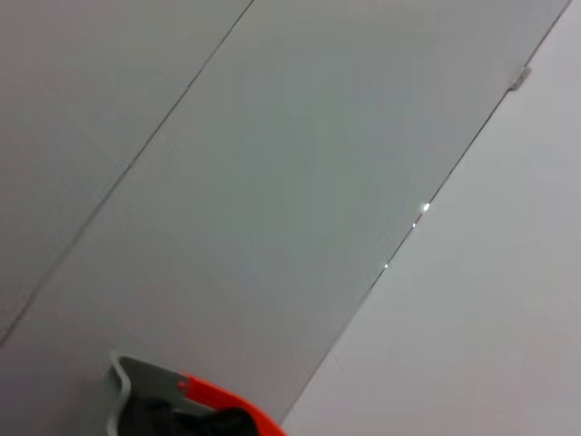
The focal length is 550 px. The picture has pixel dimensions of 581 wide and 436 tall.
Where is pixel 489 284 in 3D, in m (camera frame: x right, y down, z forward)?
(0.231, 0.078, 0.663)

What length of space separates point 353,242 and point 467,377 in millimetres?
246

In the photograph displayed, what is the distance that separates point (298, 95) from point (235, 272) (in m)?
0.240

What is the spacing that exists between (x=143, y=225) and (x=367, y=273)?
12.97 inches

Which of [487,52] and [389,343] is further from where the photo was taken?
[487,52]

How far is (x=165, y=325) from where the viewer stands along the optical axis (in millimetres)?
676

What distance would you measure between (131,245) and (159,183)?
7.9 centimetres

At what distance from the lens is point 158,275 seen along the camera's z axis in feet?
2.164

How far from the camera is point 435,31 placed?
0.793 metres

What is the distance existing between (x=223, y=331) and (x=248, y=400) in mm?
105

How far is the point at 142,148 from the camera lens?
0.623 m

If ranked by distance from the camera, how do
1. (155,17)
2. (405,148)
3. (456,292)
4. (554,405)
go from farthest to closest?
1. (405,148)
2. (456,292)
3. (155,17)
4. (554,405)

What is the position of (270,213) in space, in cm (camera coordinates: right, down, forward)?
(-3.5, -0.9, 71.0)

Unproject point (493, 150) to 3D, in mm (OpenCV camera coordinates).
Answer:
(285, -101, 802)

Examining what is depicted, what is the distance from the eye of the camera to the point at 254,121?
67.9 centimetres

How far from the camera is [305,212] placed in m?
0.735

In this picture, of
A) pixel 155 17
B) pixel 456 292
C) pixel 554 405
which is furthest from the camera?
pixel 456 292

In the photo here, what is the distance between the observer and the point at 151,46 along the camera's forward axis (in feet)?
1.991

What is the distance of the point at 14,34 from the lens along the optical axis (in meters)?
0.545

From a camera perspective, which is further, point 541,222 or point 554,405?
point 541,222

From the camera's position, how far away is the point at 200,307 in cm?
69.0

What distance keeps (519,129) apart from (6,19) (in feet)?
2.136

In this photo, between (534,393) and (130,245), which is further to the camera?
(130,245)
